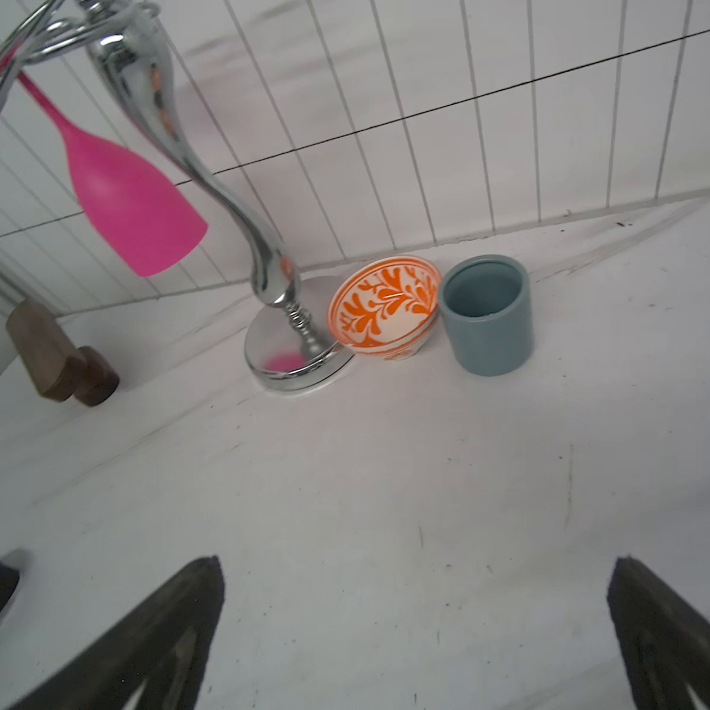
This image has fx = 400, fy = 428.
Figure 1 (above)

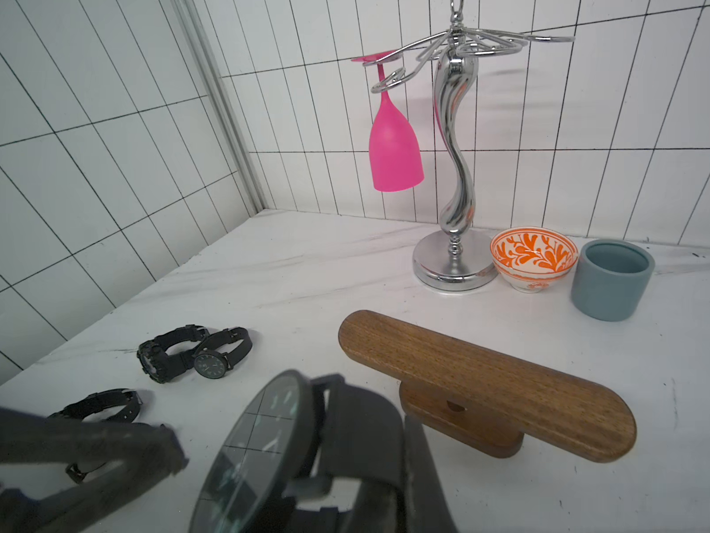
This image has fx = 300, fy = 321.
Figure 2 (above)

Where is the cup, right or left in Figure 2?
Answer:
right
